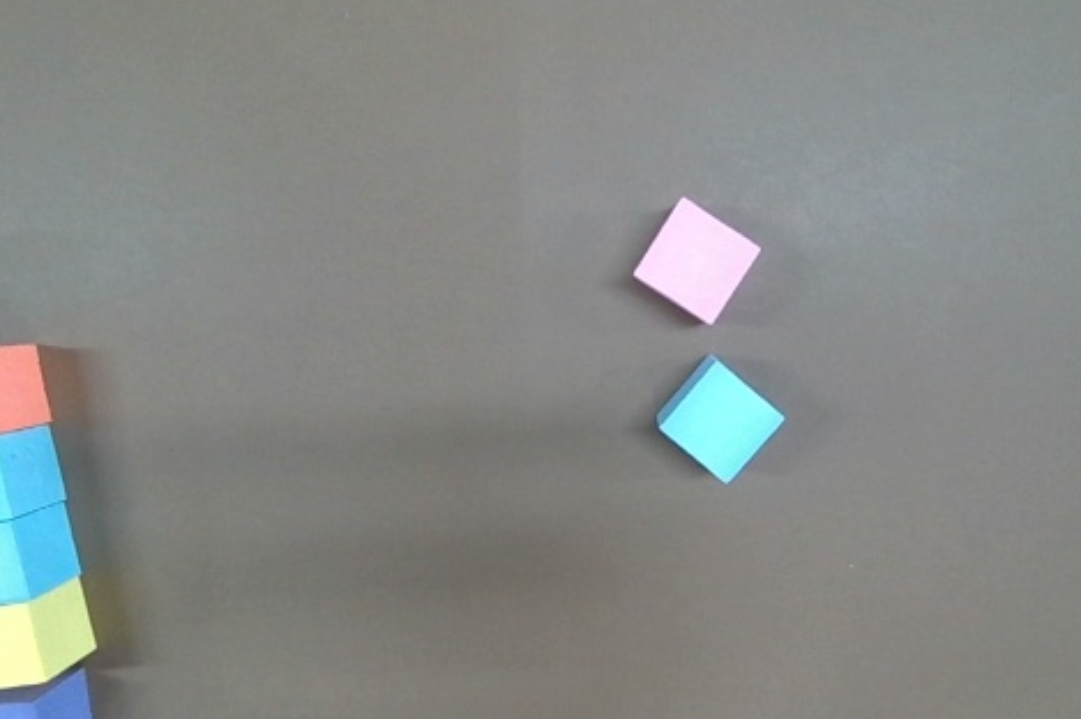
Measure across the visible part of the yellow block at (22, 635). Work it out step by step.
True size ≈ 5.8 cm
Endpoints: (14, 605), (36, 683)
Size in pixels = √((36 − 14)² + (683 − 605)²) = 81 px
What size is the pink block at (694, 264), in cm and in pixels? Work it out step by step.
True size ≈ 5.9 cm
Endpoints: (670, 301), (721, 224)
Size in pixels = √((721 − 670)² + (301 − 224)²) = 92 px
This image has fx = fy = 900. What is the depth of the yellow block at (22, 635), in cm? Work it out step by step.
Distance from the camera = focal length × true size / size in pixels = 900 × 5.8 / 81 = 64.4 cm
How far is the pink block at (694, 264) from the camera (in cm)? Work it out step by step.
Distance from the camera = focal length × true size / size in pixels = 900 × 5.9 / 92 = 57.7 cm
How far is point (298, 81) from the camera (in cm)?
62.5
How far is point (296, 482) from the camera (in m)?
0.67
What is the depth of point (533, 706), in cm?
69.0
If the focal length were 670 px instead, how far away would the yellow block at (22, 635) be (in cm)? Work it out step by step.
Distance from the camera = focal length × true size / size in pixels = 670 × 5.8 / 81 = 48.0 cm
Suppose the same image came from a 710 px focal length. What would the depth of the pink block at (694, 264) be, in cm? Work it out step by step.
Distance from the camera = focal length × true size / size in pixels = 710 × 5.9 / 92 = 45.5 cm
